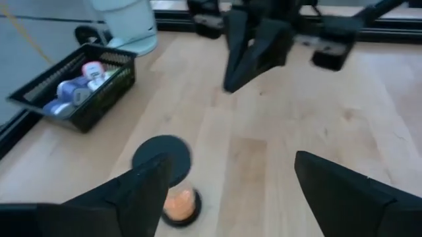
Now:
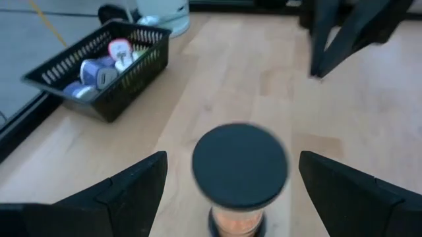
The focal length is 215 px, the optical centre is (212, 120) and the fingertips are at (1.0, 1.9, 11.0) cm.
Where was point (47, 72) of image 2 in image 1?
[29, 92]
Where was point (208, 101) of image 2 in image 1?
[168, 113]
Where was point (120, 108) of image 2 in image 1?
[93, 121]
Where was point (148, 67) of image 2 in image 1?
[117, 85]
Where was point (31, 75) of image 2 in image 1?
[14, 95]
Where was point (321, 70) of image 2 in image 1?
[230, 88]
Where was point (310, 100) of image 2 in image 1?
[249, 110]
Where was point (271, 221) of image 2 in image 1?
[206, 204]
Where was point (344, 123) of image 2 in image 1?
[272, 128]
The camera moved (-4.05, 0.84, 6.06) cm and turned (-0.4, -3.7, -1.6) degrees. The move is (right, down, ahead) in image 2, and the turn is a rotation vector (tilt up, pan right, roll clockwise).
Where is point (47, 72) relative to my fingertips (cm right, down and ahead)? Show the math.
Same point in image 1: (29, 92)
Lens distortion: small
Corrected for the turn = (29, 92) rotated by (0.4, 3.7, 1.6) degrees = (52, 87)
Parallax in y = 87 − 72 = 15 px
Pixels from centre = 87 − 120 = -33 px
Depth = (focal length × move down − pixels from centre × move ahead) ÷ parallax = (215 × 0.84 − (-33) × 6.06) ÷ 15 = (180.6 − (-199.98)) ÷ 15 = 380.58 ÷ 15 = 25.4 cm
Right of the camera ≈ -19.8 cm
Down from the camera ≈ -5.8 cm
From the fingertips = (right, down, depth) − fingertips = (-19.8, -5.8, 25.4) − (1.0, 1.9, 11.0) = (-20.8, -7.7, 14.4) cm
If I closed now, would that point be between the fingertips? no
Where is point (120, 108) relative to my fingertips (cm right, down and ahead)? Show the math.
Same point in image 1: (93, 121)
Lens distortion: small
Corrected for the turn = (93, 121) rotated by (0.4, 3.7, 1.6) degrees = (111, 116)
Parallax in x = 111 − 120 = -9 px, too small to triangulate
Estimated depth ≈ 25.7 cm
Right of the camera = (x − centre x) × depth ÷ focal length = (120 − 212) × 25.7 ÷ 215 = -11.0 cm
Down from the camera = (y − centre y) × depth ÷ focal length = (108 − 120) × 25.7 ÷ 215 = -1.4 cm
From the fingertips = (right, down, depth) − fingertips = (-11.0, -1.4, 25.7) − (1.0, 1.9, 11.0) = (-12.0, -3.3, 14.7) cm
If I closed now, would that point be between the fingertips? no
